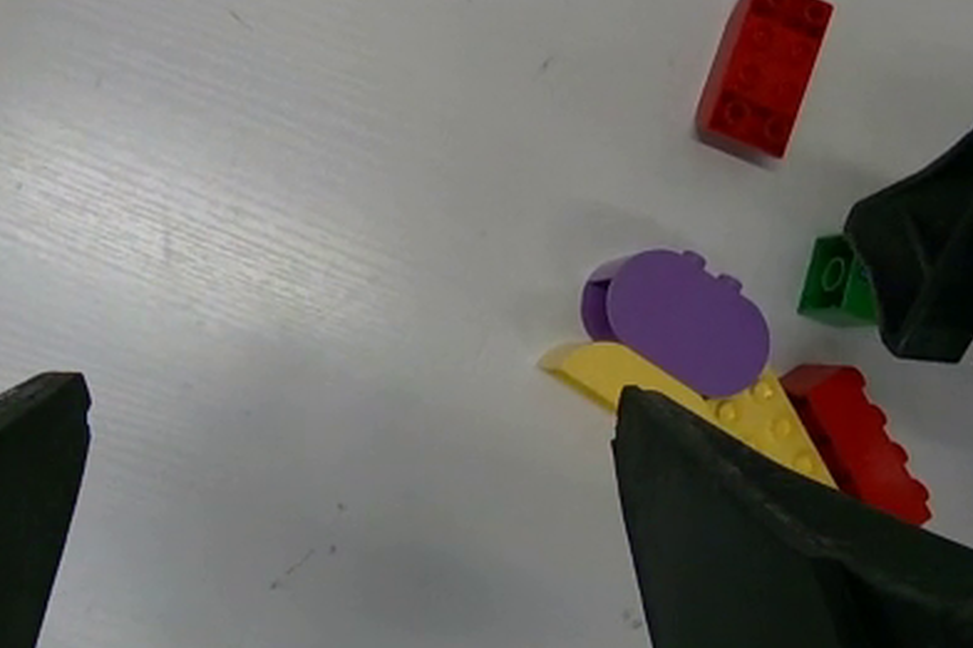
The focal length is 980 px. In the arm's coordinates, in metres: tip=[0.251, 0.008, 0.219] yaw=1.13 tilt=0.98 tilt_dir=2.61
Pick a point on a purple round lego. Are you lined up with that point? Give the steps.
Purple round lego: at (686, 316)
Going straight down, the gripper lands at: (296, 392)
Gap right in the picture ≈ 0.134 m
Gap up in the picture ≈ 0.027 m
Picture right, in the arm's axes = (cos(yaw), sin(yaw)) = (cos(1.13), sin(1.13)) = (0.427, 0.904)
Picture up, in the arm's axes = (-sin(yaw), cos(yaw)) = (-0.904, 0.427)
Move = gap right × picture right + gap up × picture up = 0.134 × (0.427, 0.904) + 0.027 × (-0.904, 0.427) = (0.033, 0.133) m
New position = tip + move = (0.251, 0.008) + (0.033, 0.133) = (0.284, 0.141) m
Length of the move = √(0.033² + 0.133²) = 0.137 m
Lined up (within 0.02 m)? 0.137 ≥ 0.02, so no
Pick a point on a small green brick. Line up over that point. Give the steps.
Small green brick: at (840, 296)
Going straight down, the gripper lands at: (296, 392)
Gap right in the picture ≈ 0.203 m
Gap up in the picture ≈ 0.036 m
Picture right, in the arm's axes = (cos(yaw), sin(yaw)) = (cos(1.13), sin(1.13)) = (0.427, 0.904)
Picture up, in the arm's axes = (-sin(yaw), cos(yaw)) = (-0.904, 0.427)
Move = gap right × picture right + gap up × picture up = 0.203 × (0.427, 0.904) + 0.036 × (-0.904, 0.427) = (0.054, 0.199) m
New position = tip + move = (0.251, 0.008) + (0.054, 0.199) = (0.305, 0.207) m
Length of the move = √(0.054² + 0.199²) = 0.206 m
Lined up before the move (within 0.02 m)? 0.206 ≥ 0.02, so no
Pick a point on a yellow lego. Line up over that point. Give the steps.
Yellow lego: at (763, 420)
Going straight down, the gripper lands at: (296, 392)
Gap right in the picture ≈ 0.168 m
Gap up in the picture ≈ -0.010 m
Picture right, in the arm's axes = (cos(yaw), sin(yaw)) = (cos(1.13), sin(1.13)) = (0.427, 0.904)
Picture up, in the arm's axes = (-sin(yaw), cos(yaw)) = (-0.904, 0.427)
Move = gap right × picture right + gap up × picture up = 0.168 × (0.427, 0.904) + (-0.010) × (-0.904, 0.427) = (0.081, 0.148) m
New position = tip + move = (0.251, 0.008) + (0.081, 0.148) = (0.332, 0.156) m
Length of the move = √(0.081² + 0.148²) = 0.169 m
Lined up before the move (within 0.02 m)? 0.169 ≥ 0.02, so no
